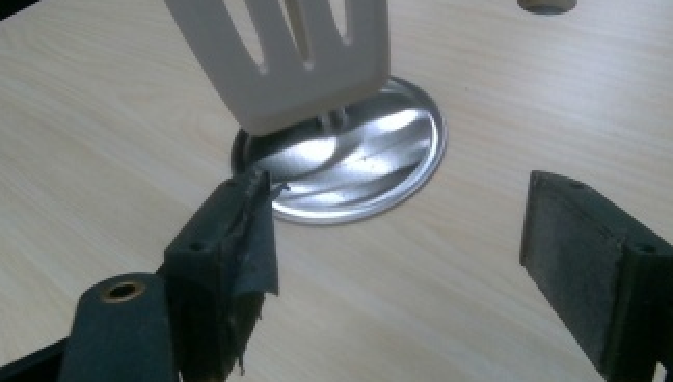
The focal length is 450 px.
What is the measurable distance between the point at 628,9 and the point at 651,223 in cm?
22.1

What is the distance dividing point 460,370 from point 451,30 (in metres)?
0.280

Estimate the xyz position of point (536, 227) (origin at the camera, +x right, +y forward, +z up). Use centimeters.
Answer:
(4.3, 9.6, -0.8)

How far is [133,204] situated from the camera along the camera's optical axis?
1.010 ft

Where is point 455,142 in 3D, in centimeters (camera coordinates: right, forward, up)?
(7.9, 29.6, 3.2)

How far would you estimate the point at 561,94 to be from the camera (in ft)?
1.007

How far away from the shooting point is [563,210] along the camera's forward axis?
0.279 feet

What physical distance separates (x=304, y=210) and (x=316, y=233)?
17 mm

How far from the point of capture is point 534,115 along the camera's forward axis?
29.9cm

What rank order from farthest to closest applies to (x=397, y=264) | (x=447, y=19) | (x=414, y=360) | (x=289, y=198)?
(x=447, y=19) → (x=289, y=198) → (x=397, y=264) → (x=414, y=360)

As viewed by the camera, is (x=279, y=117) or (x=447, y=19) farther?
(x=447, y=19)

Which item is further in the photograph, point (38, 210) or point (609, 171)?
point (38, 210)

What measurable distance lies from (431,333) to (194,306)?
6.81 inches

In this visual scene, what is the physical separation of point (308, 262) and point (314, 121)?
4.19 inches

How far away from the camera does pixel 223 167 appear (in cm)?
31.6

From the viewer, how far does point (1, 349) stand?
25.7cm

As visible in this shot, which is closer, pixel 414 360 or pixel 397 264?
pixel 414 360

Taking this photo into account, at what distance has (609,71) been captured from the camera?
0.314 metres

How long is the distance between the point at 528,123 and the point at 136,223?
266 mm

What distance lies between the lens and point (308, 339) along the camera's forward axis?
0.231 m

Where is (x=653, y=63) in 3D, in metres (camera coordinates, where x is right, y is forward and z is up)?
(0.230, 0.311, 0.093)

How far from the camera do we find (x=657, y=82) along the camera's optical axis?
300 millimetres

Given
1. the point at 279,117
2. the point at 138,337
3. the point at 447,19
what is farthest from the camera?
the point at 447,19
